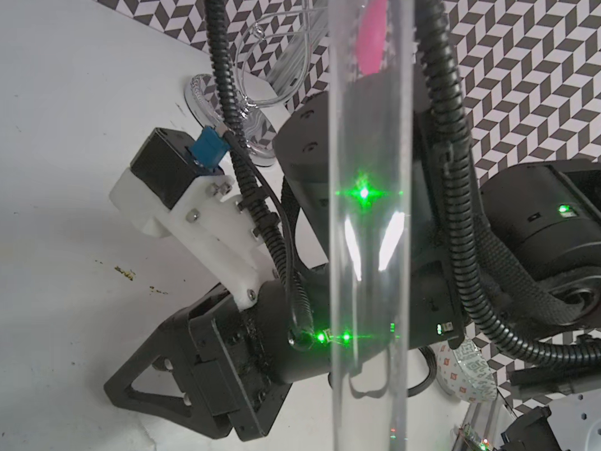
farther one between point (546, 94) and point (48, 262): Point (546, 94)
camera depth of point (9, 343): 237 millimeters
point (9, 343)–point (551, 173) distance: 311 millimeters
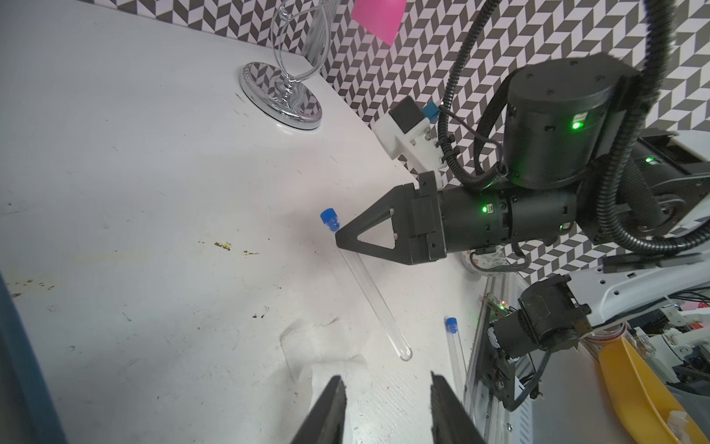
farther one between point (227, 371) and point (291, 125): Point (291, 125)
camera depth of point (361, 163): 543 millimeters
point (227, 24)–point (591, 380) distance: 1056 millimeters
